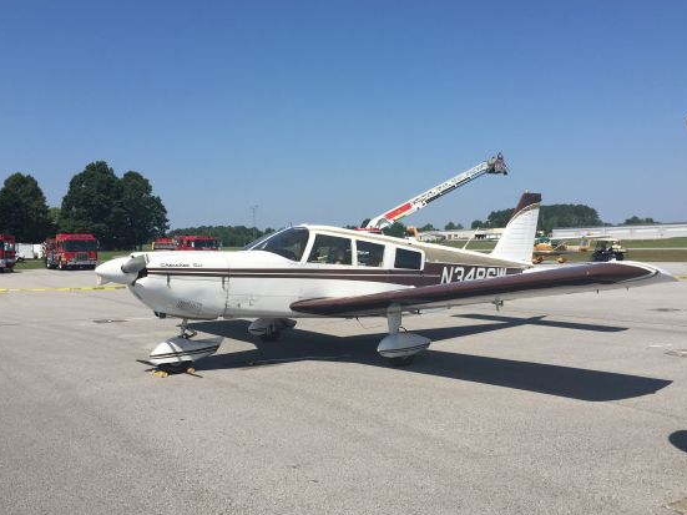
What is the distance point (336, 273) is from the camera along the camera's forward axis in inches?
371

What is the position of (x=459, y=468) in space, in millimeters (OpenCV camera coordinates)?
(935, 1700, 4624)

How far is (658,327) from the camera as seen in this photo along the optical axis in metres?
12.5

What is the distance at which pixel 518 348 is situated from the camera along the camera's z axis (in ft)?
33.5

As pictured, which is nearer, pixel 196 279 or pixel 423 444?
pixel 423 444

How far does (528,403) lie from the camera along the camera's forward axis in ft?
21.6

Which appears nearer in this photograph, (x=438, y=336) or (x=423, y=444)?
(x=423, y=444)

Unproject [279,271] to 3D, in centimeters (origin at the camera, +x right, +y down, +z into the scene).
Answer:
(-97, 21, 886)

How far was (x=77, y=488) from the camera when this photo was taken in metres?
4.28

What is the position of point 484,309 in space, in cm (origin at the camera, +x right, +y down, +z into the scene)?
(401, 149, 1637)

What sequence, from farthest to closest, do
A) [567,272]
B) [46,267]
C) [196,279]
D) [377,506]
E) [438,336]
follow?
[46,267]
[438,336]
[196,279]
[567,272]
[377,506]

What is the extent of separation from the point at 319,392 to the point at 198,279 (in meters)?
2.43

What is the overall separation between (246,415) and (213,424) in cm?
41

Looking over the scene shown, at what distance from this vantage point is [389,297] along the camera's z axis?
8129mm

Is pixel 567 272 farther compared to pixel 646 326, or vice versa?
pixel 646 326

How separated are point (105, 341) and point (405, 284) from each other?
590 cm

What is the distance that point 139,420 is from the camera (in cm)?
600

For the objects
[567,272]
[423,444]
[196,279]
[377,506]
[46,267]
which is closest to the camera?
[377,506]

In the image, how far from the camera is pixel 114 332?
1244cm

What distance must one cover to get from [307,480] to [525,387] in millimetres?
3957

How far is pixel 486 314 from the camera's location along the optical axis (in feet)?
49.8

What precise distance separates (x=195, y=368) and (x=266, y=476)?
4.46 metres

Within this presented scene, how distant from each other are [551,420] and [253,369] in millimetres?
4355
